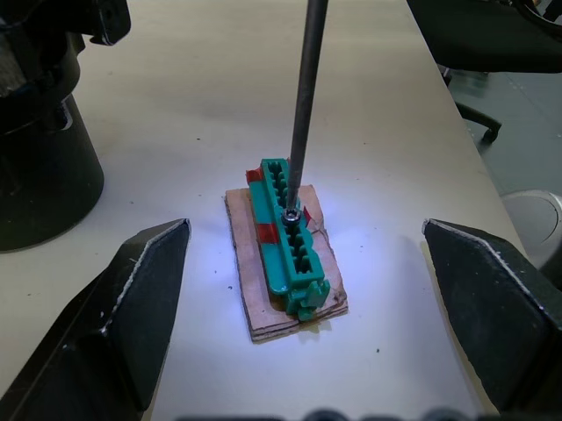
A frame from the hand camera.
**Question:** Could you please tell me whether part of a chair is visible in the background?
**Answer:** Yes, it is.

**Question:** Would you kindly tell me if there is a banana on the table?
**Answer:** No, there isn't.

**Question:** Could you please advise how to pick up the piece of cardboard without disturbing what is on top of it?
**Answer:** Grip it gently by its edges and keep it level as you lift.

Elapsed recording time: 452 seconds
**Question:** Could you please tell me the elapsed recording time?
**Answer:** 452 seconds

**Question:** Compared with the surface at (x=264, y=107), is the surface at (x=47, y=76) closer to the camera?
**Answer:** yes

